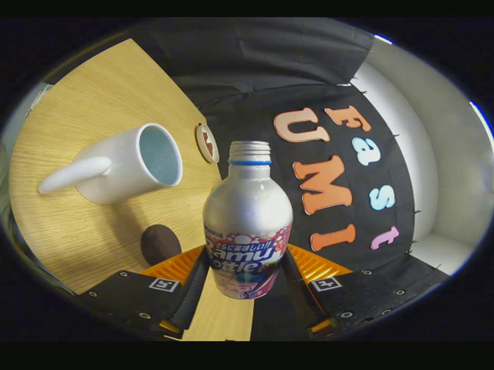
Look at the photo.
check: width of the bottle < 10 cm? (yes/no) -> Yes
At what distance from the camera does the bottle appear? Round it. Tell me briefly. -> The bottle sits about 10 cm away.
